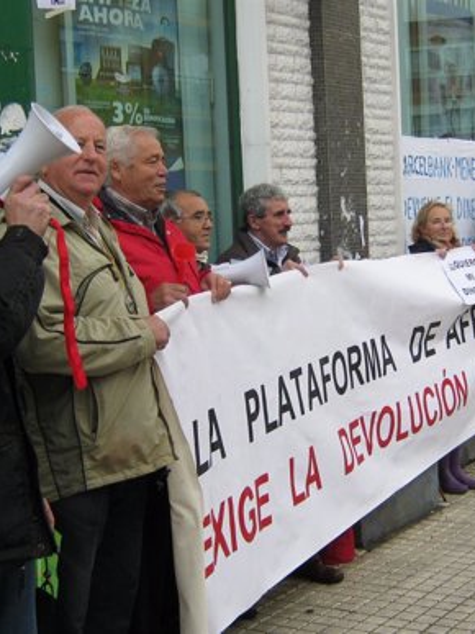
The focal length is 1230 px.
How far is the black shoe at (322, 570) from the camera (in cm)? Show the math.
Edge pixels: (301, 565), (343, 579)
True span across the line of sight: about 20.0 cm
Apparent span = sqrt((343 - 301)^2 + (579 - 565)^2) = 44 px
Depth = focal length * true span / apparent span = 1230 * 20.0 / 44 = 559.1 cm
